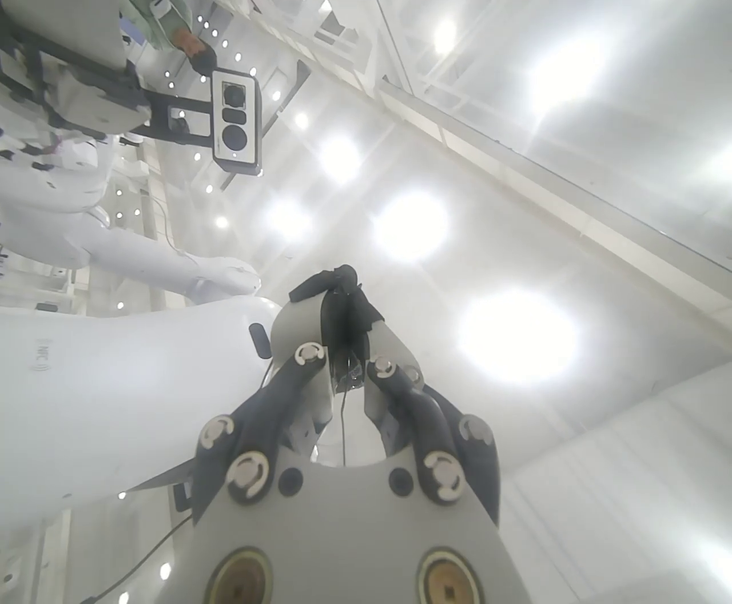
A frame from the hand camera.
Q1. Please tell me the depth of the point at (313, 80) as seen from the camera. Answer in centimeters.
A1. 439.1 centimeters, roughly.

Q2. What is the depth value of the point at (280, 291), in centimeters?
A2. 375.3 centimeters, roughly.

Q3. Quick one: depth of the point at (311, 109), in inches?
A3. Roughly 171.3 inches.

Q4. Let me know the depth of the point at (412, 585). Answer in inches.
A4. Looks like 1.9 inches.

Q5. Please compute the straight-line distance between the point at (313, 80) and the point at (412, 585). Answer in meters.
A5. roughly 5.834 meters

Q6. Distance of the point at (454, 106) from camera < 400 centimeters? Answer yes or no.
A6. Yes.

